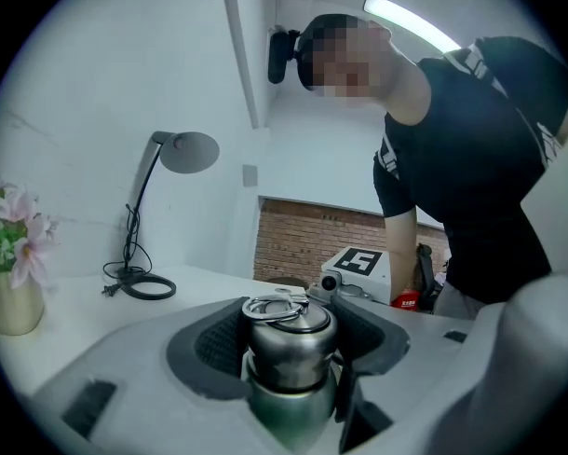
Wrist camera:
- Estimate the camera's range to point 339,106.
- 1677 mm
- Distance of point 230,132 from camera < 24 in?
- no
